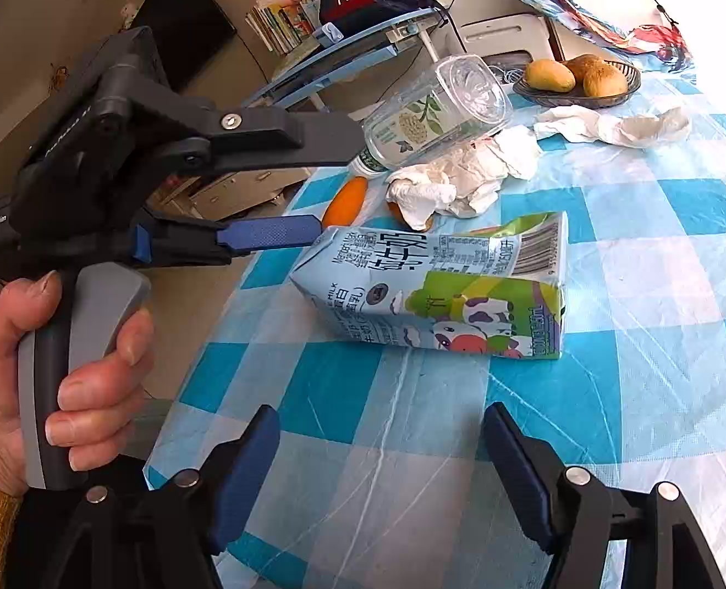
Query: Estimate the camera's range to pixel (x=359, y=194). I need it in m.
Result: 0.282
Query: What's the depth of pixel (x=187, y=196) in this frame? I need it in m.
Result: 2.164
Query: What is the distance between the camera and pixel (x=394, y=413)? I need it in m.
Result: 0.138
